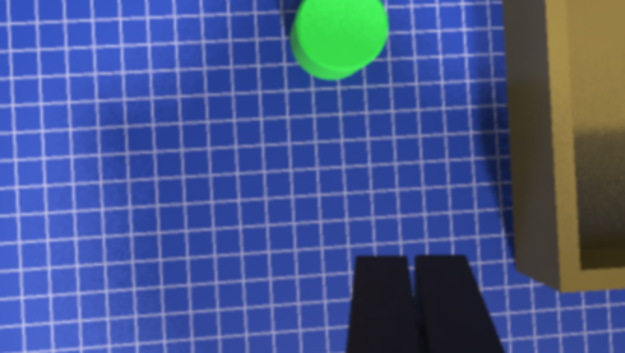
Estimate the camera's range to the cylinder at <339, 29>. No need to be exact. Don't use digits.
Twenty-seven centimetres.
Along the viewing direction, how far away is pixel <226, 37>? No need to be exact. Don't use digits.
Thirty-one centimetres.
Find the depth of pixel <147, 297>. No need to be exact. Don't use digits.
Thirty-one centimetres.
How much distance separates the camera from pixel <196, 47>? No need to be exact. Don't use digits.
Thirty-one centimetres.
How far does pixel <348, 15> lie from the point of view of this shot? No need to be exact. Don't use digits.
Twenty-seven centimetres.
For the log: distance between pixel <147, 297> and the cylinder at <339, 29>? No need to be exact. Don't use digits.
Twelve centimetres.
